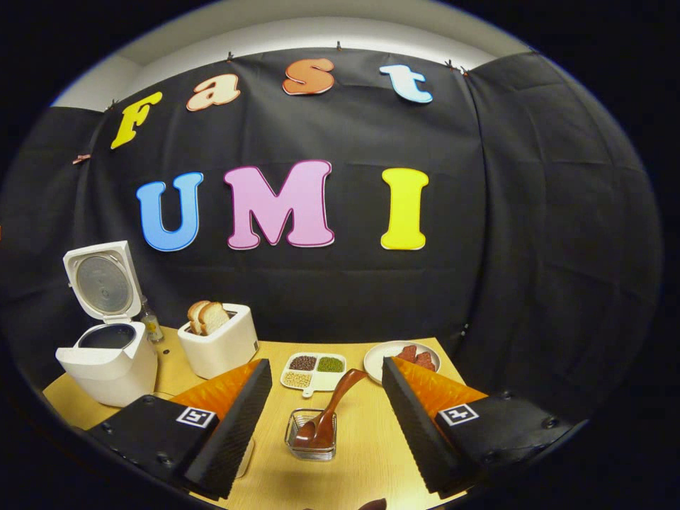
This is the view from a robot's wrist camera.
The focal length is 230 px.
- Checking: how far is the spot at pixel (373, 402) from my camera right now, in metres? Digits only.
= 0.390
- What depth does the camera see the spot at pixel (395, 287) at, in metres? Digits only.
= 0.763
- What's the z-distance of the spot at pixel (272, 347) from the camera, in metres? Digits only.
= 0.628
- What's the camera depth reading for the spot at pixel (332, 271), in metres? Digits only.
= 0.742
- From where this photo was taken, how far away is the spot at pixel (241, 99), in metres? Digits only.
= 0.614
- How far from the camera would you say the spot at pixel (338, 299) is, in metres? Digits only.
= 0.759
